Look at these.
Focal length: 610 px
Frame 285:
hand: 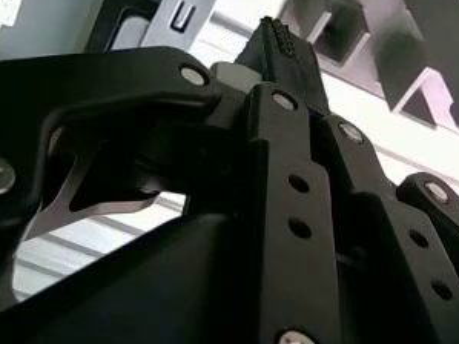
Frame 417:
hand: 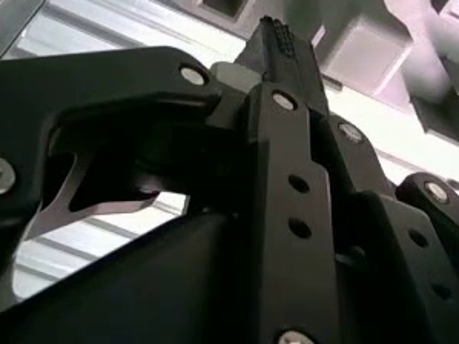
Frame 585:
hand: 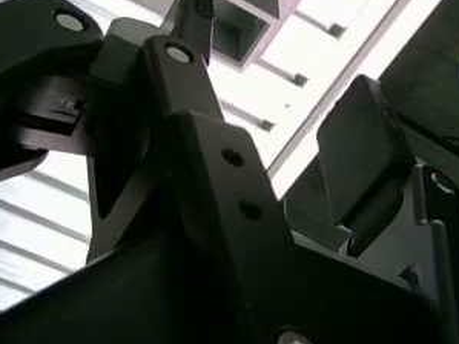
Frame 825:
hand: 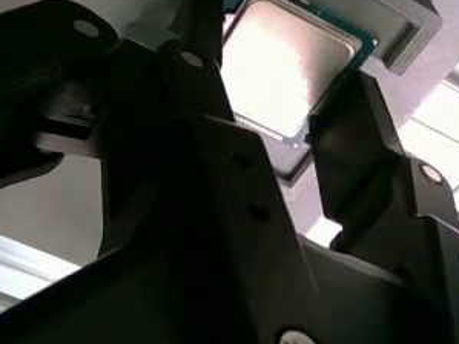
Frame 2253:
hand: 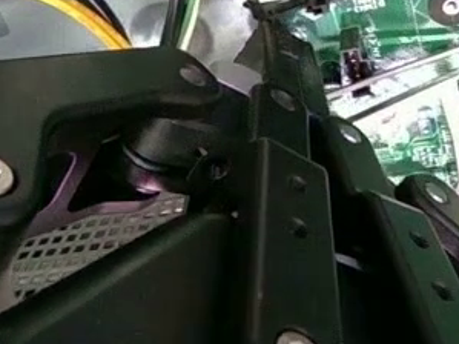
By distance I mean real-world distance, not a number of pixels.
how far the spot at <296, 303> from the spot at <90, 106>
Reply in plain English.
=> The distance of the spot at <296, 303> from the spot at <90, 106> is about 4.4 centimeters.
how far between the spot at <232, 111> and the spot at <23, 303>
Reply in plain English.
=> The estimated distance from the spot at <23, 303> to the spot at <232, 111> is 6.4 centimeters.
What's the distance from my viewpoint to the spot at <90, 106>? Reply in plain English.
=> Along the camera's viewing axis, the spot at <90, 106> is 9.4 centimeters out.
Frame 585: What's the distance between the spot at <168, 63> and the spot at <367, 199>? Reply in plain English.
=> The 3D distance between the spot at <168, 63> and the spot at <367, 199> comes to 5.4 centimeters.
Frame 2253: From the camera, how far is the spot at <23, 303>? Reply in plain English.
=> The z-distance from the camera to the spot at <23, 303> is 6.8 centimeters.
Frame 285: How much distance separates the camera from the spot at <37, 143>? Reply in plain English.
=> The spot at <37, 143> appears at a camera distance of 8.5 centimeters.
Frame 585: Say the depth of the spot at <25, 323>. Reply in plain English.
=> The range from the camera to the spot at <25, 323> is 6.6 centimeters.
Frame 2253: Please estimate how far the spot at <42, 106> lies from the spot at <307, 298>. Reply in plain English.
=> The direct distance between the spot at <42, 106> and the spot at <307, 298> works out to 4.6 centimeters.
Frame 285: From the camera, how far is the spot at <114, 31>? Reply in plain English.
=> Judging by eye, the spot at <114, 31> is 20.5 centimeters from the camera.
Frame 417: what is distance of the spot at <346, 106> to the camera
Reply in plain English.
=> Judging by eye, the spot at <346, 106> is 41.5 centimeters from the camera.
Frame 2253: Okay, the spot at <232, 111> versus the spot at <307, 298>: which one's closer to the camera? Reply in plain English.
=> Of the spot at <232, 111> and the spot at <307, 298>, the shallower in depth is the spot at <307, 298>.
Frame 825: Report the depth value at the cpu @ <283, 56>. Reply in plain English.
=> Seen from the camera, the cpu @ <283, 56> lies at a depth of 14.8 centimeters.
